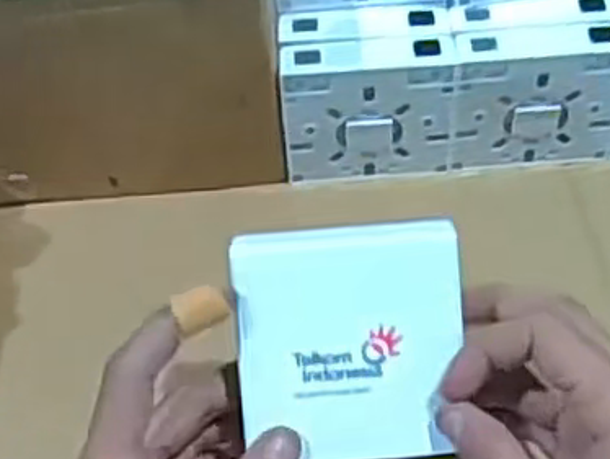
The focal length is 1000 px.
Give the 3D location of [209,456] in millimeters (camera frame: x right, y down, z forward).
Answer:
(-39, 93, 434)

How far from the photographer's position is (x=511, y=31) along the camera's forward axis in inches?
18.99

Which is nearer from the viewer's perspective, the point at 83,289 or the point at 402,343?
the point at 402,343

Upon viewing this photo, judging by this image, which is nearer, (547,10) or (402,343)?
(402,343)

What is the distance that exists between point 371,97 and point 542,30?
0.091 metres

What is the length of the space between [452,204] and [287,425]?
0.183 m

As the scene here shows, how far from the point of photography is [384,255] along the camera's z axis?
1.252 feet

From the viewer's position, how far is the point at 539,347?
36.1 cm

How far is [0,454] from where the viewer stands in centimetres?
47.2

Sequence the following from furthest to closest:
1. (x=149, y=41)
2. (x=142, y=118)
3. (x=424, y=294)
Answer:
(x=142, y=118) > (x=149, y=41) > (x=424, y=294)

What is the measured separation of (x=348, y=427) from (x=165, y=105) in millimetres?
188

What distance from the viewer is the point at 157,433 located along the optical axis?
0.400 m

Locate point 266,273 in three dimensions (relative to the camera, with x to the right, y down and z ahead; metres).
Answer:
(-0.014, 0.016, 0.382)

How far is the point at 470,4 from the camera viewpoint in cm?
49.1

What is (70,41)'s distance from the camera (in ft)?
1.480

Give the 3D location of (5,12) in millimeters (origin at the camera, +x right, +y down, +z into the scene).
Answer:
(-130, -95, 434)

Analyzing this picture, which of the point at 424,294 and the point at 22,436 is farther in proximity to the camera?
the point at 22,436

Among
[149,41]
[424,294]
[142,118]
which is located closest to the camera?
[424,294]

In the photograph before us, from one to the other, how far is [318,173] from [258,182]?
0.033 metres

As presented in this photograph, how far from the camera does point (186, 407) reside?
0.407m

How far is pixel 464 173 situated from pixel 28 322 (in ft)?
0.777

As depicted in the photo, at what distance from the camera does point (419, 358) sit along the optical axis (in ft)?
1.260

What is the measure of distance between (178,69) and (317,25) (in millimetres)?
76
